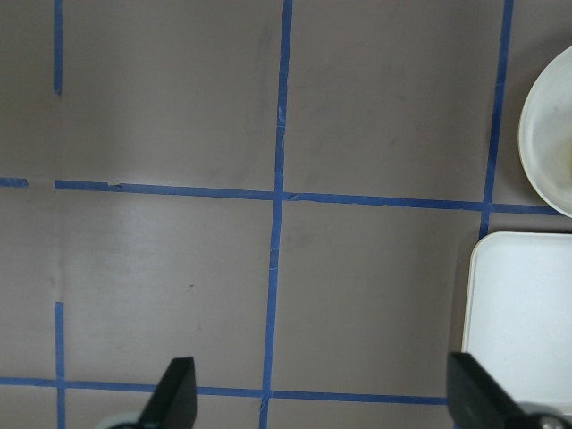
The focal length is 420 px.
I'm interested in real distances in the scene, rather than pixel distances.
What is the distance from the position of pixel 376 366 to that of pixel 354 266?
127 mm

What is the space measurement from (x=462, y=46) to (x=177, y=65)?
1.016 ft

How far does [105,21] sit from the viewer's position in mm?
443

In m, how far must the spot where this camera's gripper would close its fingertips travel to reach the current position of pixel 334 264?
0.325

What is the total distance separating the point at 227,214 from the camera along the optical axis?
47.3 centimetres

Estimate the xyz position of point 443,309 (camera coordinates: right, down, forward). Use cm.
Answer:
(18.4, 11.2, 49.1)

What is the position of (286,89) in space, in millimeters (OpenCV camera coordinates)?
(-2, -136, 455)

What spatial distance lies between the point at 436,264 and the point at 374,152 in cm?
14.9

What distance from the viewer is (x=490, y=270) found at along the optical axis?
1.581 ft

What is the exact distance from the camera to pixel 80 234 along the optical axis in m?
0.475

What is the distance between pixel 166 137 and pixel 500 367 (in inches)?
18.76

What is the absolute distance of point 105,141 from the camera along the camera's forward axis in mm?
461

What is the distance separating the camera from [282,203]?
47.2cm

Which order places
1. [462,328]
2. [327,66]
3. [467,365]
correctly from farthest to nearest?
[462,328], [327,66], [467,365]

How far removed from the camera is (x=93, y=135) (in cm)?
46.0

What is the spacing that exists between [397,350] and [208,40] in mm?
415

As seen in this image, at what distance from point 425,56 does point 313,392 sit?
40.9cm

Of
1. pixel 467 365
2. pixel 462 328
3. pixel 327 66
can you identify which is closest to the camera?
pixel 467 365

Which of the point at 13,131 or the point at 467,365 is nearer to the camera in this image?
the point at 467,365

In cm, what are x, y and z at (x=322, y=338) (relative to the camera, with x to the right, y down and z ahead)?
(4.1, 14.7, 49.5)

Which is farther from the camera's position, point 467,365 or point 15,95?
point 15,95

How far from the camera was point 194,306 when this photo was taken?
48.8 centimetres

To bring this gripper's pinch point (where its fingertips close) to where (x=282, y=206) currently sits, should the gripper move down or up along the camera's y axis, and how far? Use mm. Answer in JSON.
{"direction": "up", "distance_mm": 66}

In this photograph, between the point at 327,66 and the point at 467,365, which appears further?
the point at 327,66

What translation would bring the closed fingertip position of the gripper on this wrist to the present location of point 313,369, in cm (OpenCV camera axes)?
(1.9, 12.9, 34.0)

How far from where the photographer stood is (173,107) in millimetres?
456

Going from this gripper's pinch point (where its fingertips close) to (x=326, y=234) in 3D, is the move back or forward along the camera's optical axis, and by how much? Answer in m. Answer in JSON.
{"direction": "forward", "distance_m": 0.317}
